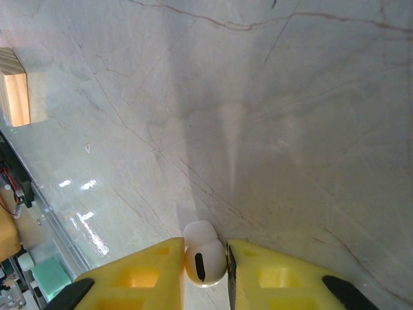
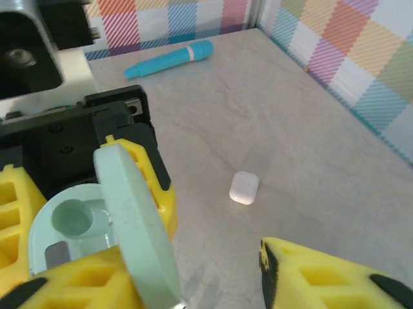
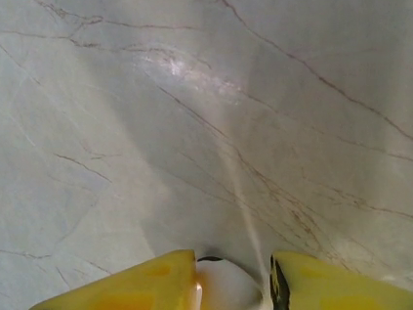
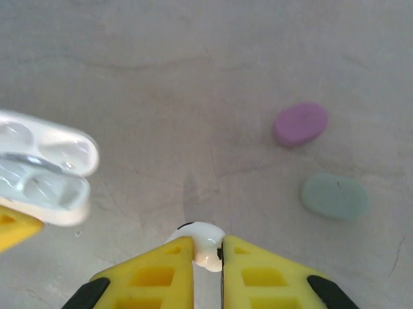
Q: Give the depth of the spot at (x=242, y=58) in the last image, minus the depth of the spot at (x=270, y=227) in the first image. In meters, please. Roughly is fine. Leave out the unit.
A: 0.27
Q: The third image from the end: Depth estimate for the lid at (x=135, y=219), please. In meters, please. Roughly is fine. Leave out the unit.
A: 0.06
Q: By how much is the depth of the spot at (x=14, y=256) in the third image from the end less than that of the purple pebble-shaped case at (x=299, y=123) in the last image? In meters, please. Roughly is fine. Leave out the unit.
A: 0.18
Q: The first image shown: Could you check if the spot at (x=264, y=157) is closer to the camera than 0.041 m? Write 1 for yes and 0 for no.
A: 0
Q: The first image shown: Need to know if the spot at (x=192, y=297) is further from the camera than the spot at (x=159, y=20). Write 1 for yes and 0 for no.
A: 1
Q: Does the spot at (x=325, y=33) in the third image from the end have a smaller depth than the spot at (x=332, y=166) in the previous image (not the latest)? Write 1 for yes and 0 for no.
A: 0
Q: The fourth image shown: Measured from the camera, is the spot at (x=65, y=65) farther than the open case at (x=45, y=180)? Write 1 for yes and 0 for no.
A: 1
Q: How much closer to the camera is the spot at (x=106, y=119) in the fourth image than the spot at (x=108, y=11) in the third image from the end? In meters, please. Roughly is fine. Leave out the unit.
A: 0.29
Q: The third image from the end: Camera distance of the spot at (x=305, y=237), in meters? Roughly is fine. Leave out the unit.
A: 0.41
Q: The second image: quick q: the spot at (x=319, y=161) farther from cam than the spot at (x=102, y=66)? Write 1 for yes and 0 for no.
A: 0
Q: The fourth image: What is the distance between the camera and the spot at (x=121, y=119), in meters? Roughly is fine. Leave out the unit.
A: 0.32
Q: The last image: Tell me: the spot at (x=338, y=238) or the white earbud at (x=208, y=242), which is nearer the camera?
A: white earbud at (x=208, y=242)
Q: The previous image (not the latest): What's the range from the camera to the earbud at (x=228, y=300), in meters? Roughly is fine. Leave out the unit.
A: 0.10
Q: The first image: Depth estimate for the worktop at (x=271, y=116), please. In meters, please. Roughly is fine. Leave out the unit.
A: 0.06
